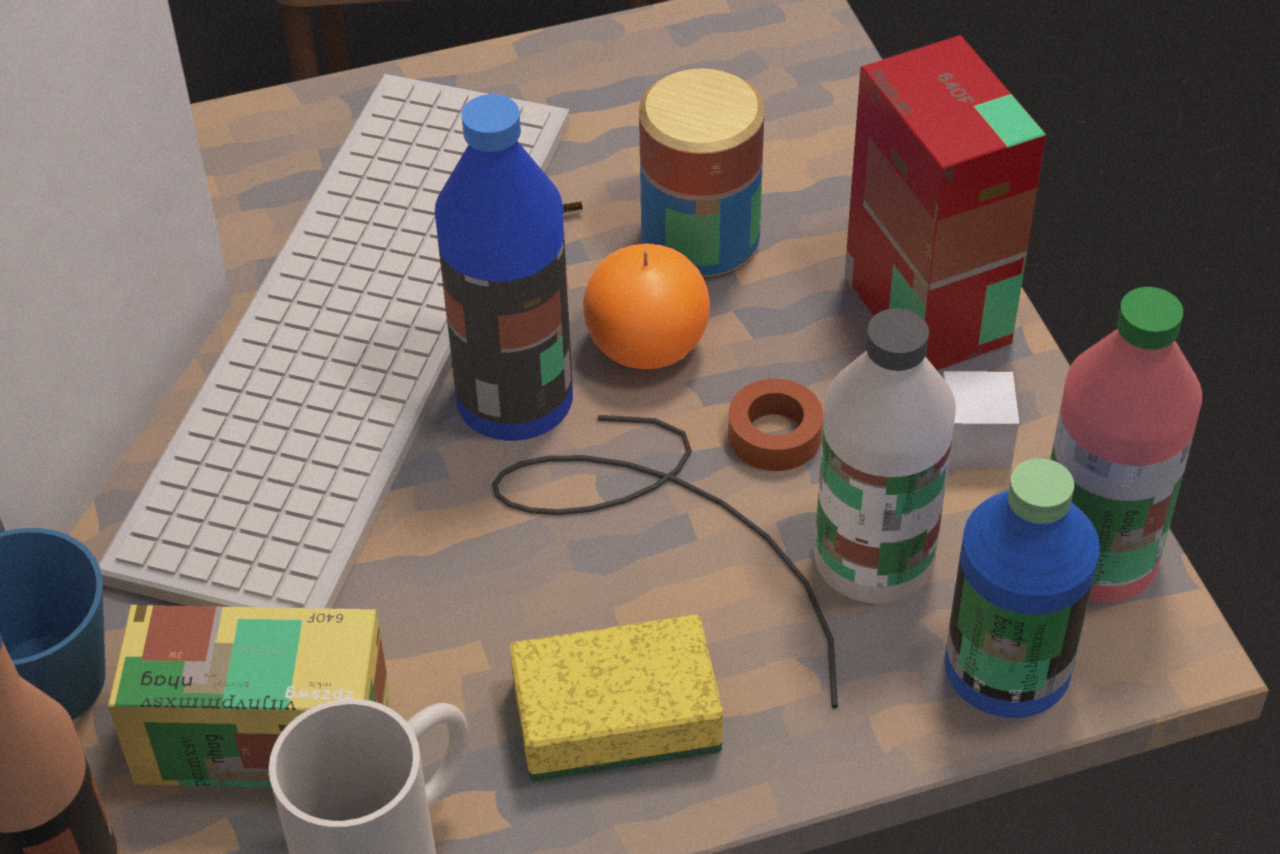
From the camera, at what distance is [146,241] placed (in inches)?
49.08

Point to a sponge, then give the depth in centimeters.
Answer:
[616,697], 113.5 centimeters

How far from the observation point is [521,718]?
1.131 meters

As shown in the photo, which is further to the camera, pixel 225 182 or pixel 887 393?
pixel 225 182

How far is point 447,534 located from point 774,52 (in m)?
0.459

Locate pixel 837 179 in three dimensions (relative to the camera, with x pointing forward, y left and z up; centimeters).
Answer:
(143.5, -12.7, 15.9)

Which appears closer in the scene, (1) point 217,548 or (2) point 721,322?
(1) point 217,548

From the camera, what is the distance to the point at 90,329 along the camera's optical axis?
3.982 feet

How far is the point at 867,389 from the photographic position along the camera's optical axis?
1.114m

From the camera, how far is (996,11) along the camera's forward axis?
293.8cm

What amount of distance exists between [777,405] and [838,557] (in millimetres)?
132

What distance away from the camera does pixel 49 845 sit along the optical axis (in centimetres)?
101.2

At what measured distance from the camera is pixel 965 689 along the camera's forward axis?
116.5 centimetres

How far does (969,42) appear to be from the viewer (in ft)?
9.506

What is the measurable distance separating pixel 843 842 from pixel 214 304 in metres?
1.014

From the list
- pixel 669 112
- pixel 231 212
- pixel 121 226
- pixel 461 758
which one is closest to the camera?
pixel 461 758

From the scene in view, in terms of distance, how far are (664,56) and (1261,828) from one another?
1.051 metres

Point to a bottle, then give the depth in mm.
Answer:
[1129, 438], 1111 mm

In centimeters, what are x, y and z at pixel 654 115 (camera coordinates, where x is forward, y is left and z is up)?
(131.3, -0.8, 18.2)
